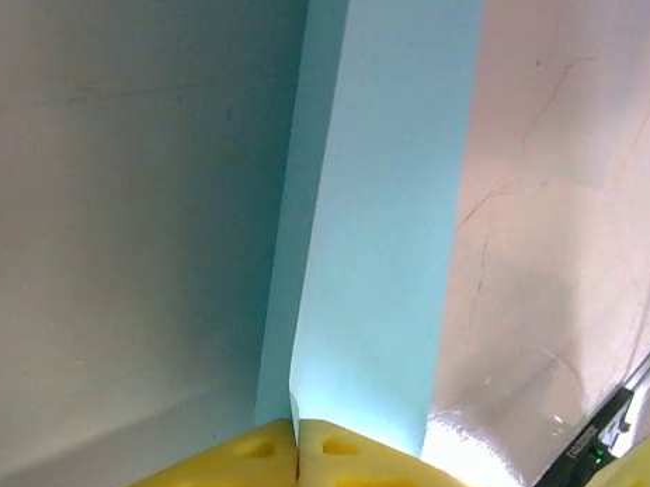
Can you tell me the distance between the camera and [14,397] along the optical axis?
82mm

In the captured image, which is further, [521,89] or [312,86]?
[521,89]

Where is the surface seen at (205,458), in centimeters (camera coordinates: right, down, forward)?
(-1.7, 3.0, 7.6)

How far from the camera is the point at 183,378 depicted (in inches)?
4.21

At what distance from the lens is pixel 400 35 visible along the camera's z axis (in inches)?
4.64

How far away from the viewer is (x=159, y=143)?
8.6 centimetres

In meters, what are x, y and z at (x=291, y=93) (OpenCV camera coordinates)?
(-0.006, -0.028, 0.102)

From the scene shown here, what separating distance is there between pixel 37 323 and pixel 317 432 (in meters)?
0.05

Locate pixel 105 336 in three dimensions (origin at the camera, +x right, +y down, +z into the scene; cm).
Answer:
(-3.7, 1.6, 9.1)

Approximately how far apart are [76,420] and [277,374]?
0.04 metres

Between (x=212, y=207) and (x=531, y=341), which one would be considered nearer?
(x=212, y=207)

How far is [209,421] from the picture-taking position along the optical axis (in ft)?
0.38

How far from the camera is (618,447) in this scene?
505mm

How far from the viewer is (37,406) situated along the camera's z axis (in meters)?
0.09

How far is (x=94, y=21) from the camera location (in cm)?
7.2

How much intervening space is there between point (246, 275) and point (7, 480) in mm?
54

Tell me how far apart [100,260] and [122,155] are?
17mm

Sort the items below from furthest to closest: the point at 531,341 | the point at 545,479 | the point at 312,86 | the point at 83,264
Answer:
1. the point at 545,479
2. the point at 531,341
3. the point at 312,86
4. the point at 83,264

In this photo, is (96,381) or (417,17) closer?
(96,381)

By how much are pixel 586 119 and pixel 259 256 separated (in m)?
0.16

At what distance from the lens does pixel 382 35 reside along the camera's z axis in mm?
114

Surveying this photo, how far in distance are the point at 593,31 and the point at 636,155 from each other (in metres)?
0.11

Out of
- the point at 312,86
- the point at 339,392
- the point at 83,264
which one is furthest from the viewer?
the point at 339,392
